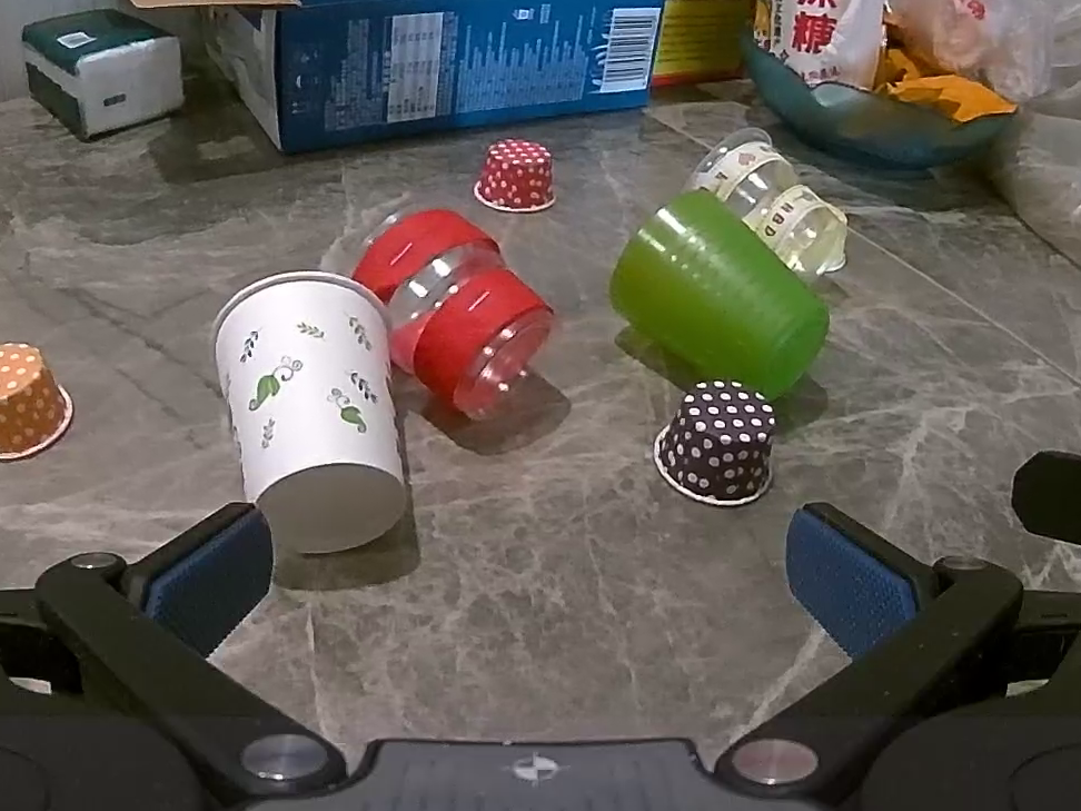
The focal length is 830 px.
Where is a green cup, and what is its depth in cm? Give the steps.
Position in the image: (696, 283)
Endpoints: (639, 230), (801, 376)
Apparent span = √((801 - 639)² + (376 - 230)²) = 218 px
Actual span ≈ 9.6 cm
Depth = focal length × actual span / apparent span = 830 × 9.6 / 218 = 36.6 cm
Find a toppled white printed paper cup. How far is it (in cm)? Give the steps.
Position in the image: (301, 354)
Endpoints: (292, 272), (326, 551)
Apparent span = √((326 - 292)² + (551 - 272)²) = 281 px
Actual span ≈ 9.8 cm
Depth = focal length × actual span / apparent span = 830 × 9.8 / 281 = 28.9 cm
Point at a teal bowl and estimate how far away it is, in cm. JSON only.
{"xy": [863, 127], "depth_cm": 56.4}
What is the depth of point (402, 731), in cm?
22.3
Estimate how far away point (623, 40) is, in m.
0.61
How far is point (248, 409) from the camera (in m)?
0.26
